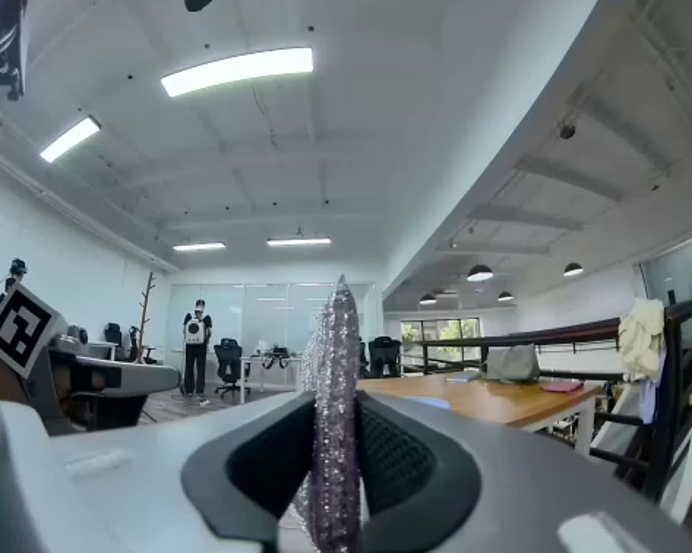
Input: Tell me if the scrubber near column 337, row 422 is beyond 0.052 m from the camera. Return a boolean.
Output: True
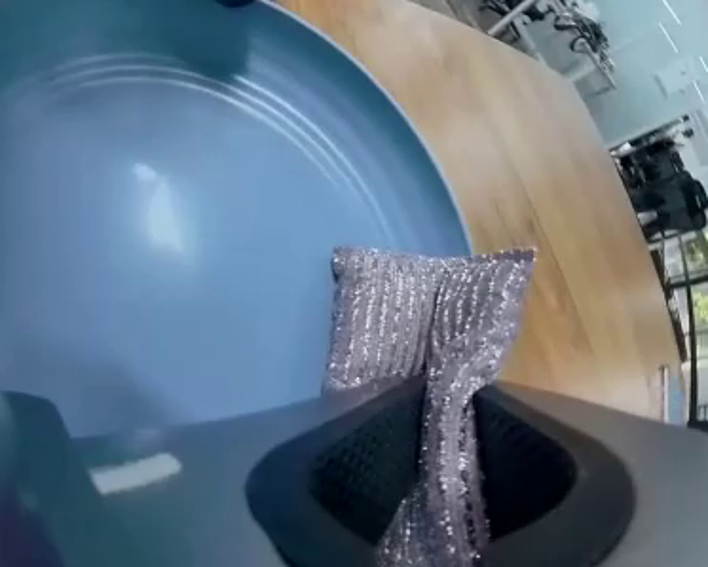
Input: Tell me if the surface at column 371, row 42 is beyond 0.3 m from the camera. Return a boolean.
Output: False
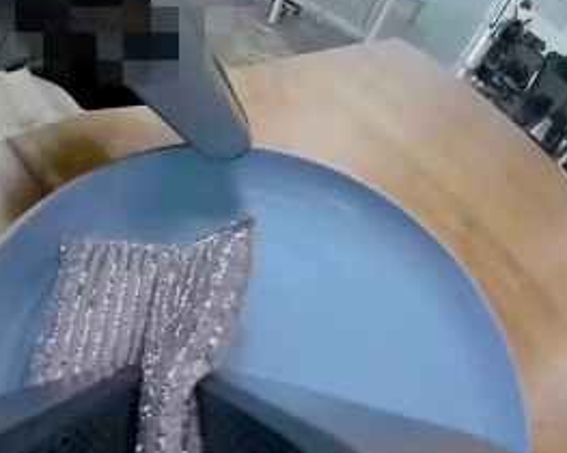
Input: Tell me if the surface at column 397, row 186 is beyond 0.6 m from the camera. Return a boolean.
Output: False
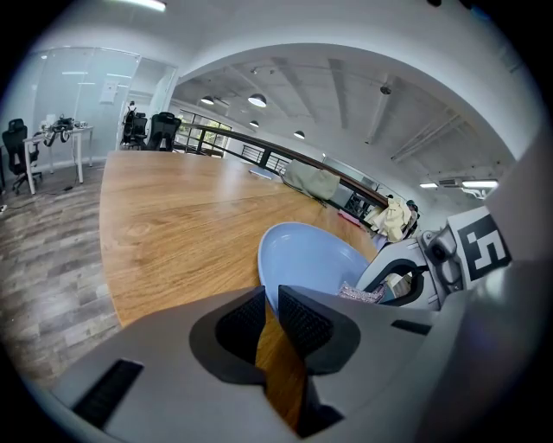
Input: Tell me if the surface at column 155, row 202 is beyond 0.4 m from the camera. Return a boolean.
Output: False
